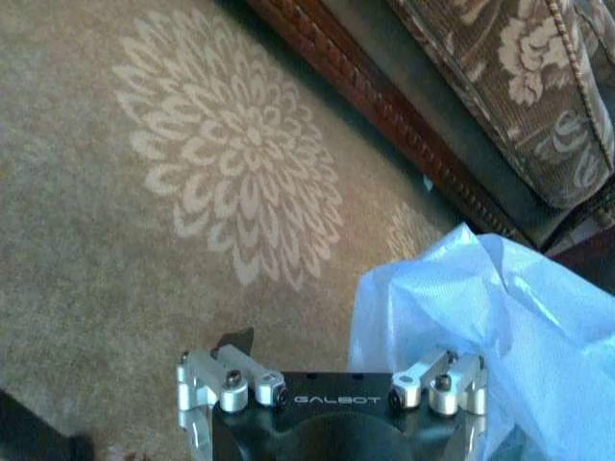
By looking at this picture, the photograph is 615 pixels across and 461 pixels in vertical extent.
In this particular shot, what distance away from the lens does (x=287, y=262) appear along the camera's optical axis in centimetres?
52.0

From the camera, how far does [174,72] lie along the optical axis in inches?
19.63

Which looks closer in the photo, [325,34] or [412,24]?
[412,24]

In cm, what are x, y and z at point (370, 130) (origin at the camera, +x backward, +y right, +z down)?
(-93.7, 17.4, -23.4)

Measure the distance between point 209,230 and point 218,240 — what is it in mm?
17

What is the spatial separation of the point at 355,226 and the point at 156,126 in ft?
1.380

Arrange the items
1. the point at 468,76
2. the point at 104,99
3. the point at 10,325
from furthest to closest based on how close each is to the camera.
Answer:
the point at 468,76 > the point at 104,99 > the point at 10,325

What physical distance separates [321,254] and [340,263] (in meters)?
0.051

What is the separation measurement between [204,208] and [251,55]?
13.39 inches

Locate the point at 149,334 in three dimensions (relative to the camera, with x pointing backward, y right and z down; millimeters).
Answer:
(-338, -177, 81)

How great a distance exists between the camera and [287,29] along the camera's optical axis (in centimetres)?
60.9

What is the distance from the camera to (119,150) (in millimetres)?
391

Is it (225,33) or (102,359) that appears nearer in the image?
(102,359)

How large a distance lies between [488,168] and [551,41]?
0.342 metres

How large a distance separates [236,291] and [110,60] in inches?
11.66

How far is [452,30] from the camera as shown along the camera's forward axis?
547 millimetres

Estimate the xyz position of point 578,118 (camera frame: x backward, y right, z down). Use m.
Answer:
(-0.728, 0.620, -0.203)

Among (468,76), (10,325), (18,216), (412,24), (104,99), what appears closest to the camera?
(10,325)

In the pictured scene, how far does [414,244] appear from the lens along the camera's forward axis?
87.0 centimetres

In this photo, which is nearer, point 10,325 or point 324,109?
point 10,325

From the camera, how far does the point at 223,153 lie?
50.8cm

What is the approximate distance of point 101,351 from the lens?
0.997ft

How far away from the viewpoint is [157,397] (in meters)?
0.321
